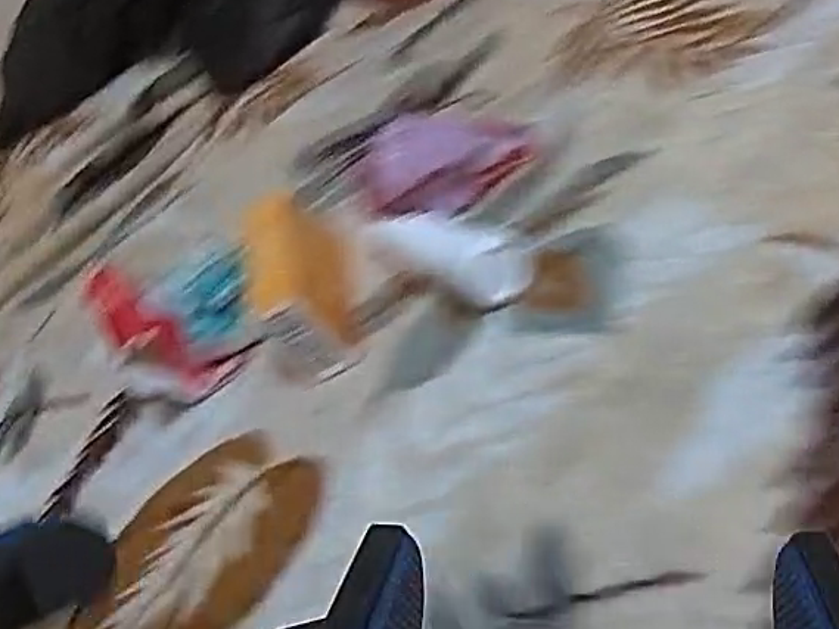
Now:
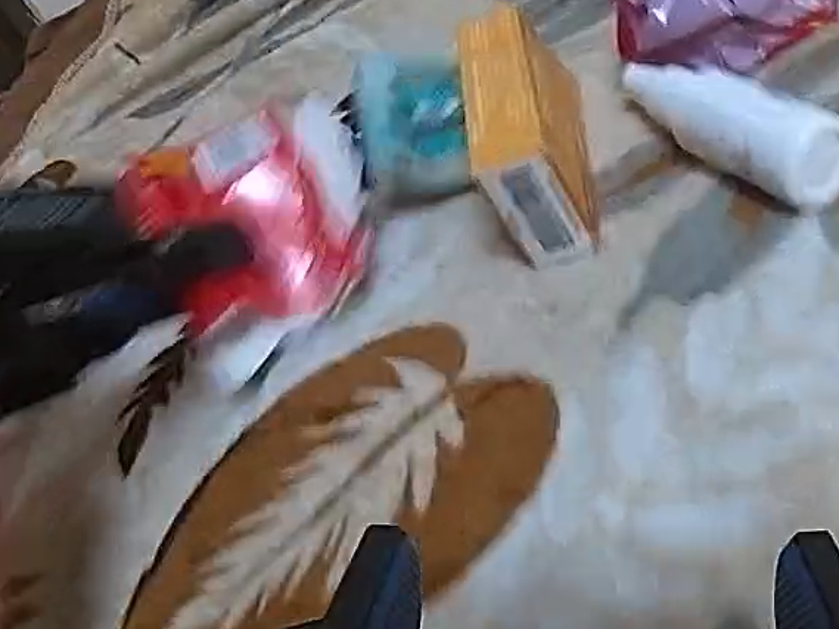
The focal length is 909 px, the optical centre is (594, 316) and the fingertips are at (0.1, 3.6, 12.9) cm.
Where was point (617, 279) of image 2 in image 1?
[367, 380]
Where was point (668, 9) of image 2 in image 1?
[393, 174]
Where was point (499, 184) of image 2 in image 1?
[269, 328]
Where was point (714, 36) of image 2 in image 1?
[426, 189]
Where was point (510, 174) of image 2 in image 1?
[273, 319]
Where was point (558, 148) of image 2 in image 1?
[318, 293]
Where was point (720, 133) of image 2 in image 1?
[426, 265]
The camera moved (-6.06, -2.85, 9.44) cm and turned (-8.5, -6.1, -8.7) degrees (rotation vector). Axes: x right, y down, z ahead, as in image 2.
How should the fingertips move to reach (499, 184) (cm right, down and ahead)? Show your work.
Same point in image 1: (269, 328)
Lens distortion: too large to triangulate
Depth by eye ≈ 27.2 cm
Right of the camera = (x - centre x) * depth / focal length = (499 - 594) * 27.2 / 909 = -2.8 cm
Down from the camera = (y - centre y) * depth / focal length = (184 - 316) * 27.2 / 909 = -3.9 cm
From the fingertips = (right, down, depth) - fingertips = (-2.8, -3.9, 27.2) - (0.1, 3.6, 12.9) = (-2.9, -7.5, 14.3) cm
Between the fingers? no
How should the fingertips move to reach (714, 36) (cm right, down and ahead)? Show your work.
Same point in image 1: (426, 189)
Lens distortion: small
With the camera's turn undone = (426, 189) rotated by (8.5, 6.1, 8.7) degrees = (552, 33)
Disparity in x = 552 - 714 = -162 px
Pixels from centre = 552 - 594 = -42 px
Depth = (focal length * move right - pixels from centre * move ahead) / disparity = (909 * (-6.06) - (-42) * 9.44) / (-162) = (-5508.54 - (-396.48)) / (-162) = -5112.06 / (-162) = 31.6 cm
Right of the camera ≈ 4.3 cm
Down from the camera ≈ -10.1 cm
From the fingertips = (right, down, depth) - fingertips = (4.3, -10.1, 31.6) - (0.1, 3.6, 12.9) = (4.2, -13.7, 18.7) cm
Between the fingers? no
